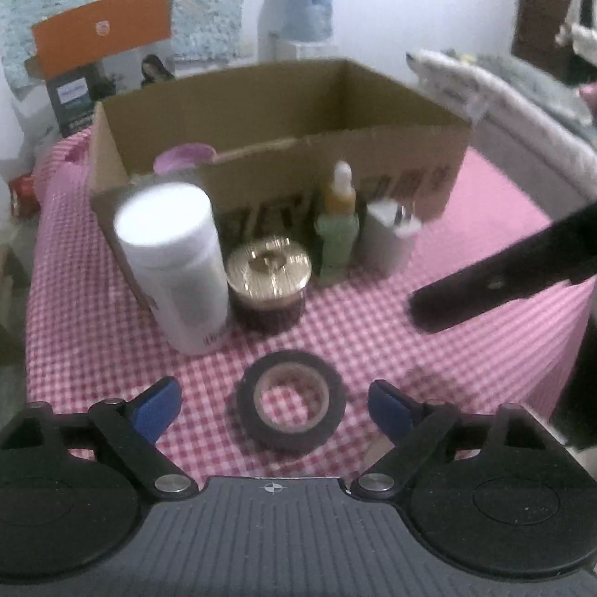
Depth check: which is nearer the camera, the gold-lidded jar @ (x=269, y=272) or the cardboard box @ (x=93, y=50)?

It's the gold-lidded jar.

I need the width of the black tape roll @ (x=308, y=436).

Maybe 60 millimeters.

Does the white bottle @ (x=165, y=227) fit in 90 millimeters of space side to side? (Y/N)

Y

